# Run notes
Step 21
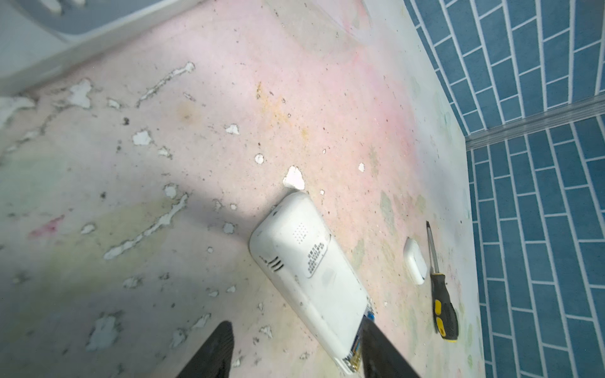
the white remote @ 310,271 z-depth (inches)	5.5
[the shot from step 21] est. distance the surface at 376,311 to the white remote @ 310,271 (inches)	4.6
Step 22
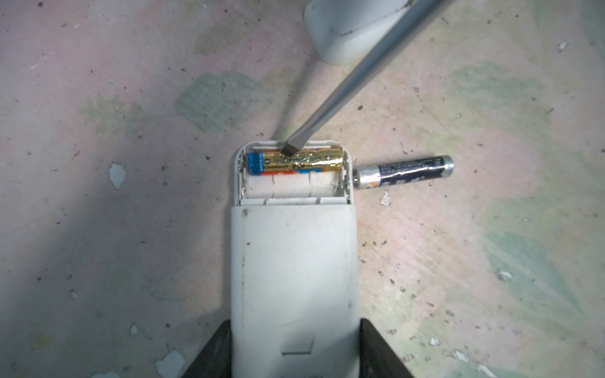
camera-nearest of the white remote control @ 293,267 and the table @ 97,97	white remote control
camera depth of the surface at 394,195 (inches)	4.1
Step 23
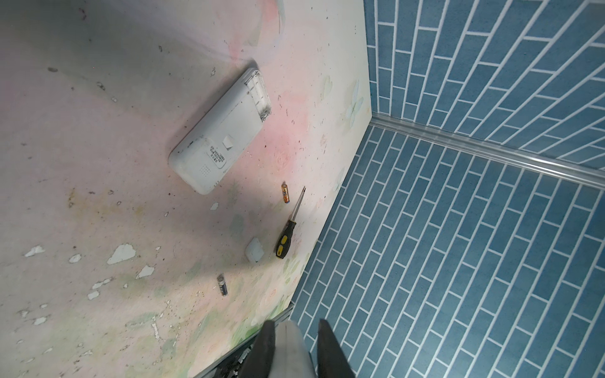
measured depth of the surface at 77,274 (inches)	6.6
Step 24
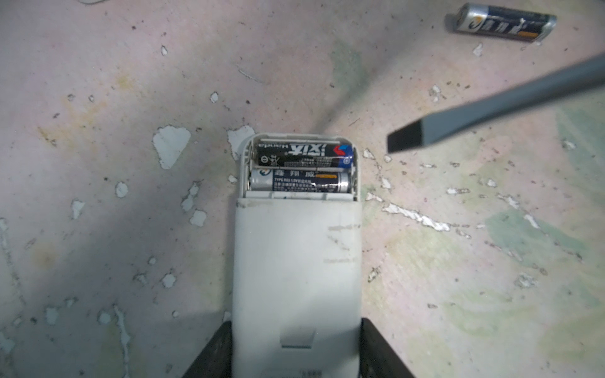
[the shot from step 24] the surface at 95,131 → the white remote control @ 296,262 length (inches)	4.7
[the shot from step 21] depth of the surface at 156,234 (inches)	3.9
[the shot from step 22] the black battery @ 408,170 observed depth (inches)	3.8
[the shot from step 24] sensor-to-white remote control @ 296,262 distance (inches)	3.4
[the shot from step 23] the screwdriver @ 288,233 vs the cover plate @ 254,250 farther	screwdriver
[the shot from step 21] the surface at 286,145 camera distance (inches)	6.3
